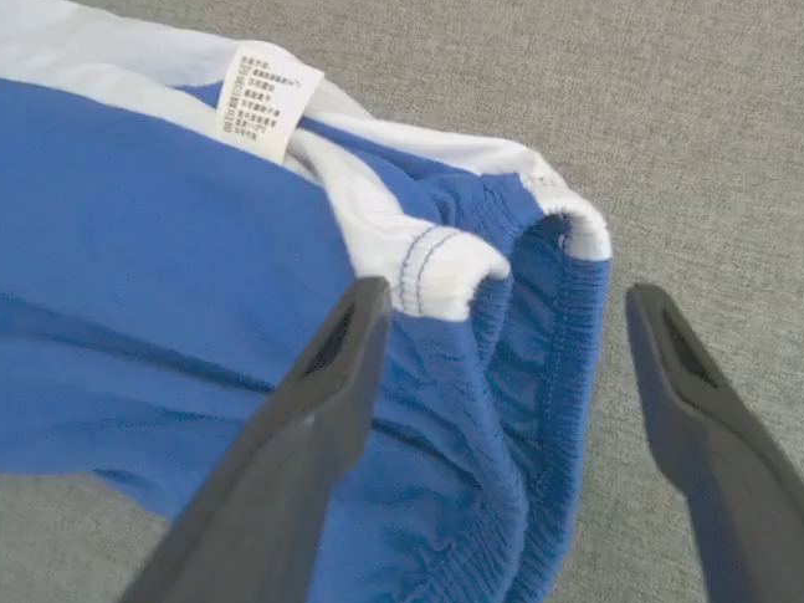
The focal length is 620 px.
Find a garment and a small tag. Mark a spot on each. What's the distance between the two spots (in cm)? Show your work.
Garment: pixel (16, 281), depth ≈ 16.0 cm
Small tag: pixel (270, 85), depth ≈ 16.3 cm
Gap in the image plane ≈ 8.4 cm
Depth gap = 16.3 - 16.0 = 0.3 cm
Straight-line distance = sqrt(gap in the image plane^2 + depth gap^2) = sqrt(8.4^2 + 0.3^2) = 8.4 cm
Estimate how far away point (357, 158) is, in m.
0.154
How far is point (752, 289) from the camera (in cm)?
15.6
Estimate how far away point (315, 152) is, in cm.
15.4
